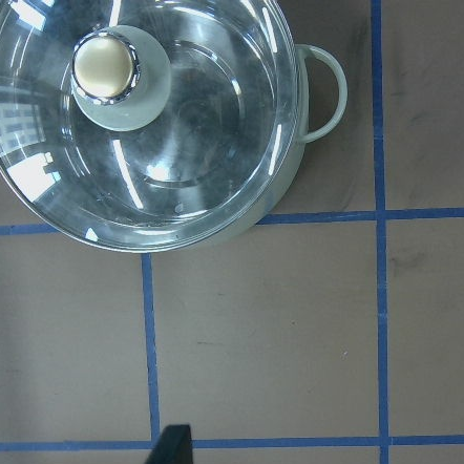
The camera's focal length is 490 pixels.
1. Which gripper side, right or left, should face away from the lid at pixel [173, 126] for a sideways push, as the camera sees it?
right
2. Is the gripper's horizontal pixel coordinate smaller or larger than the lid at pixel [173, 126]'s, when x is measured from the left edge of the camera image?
larger
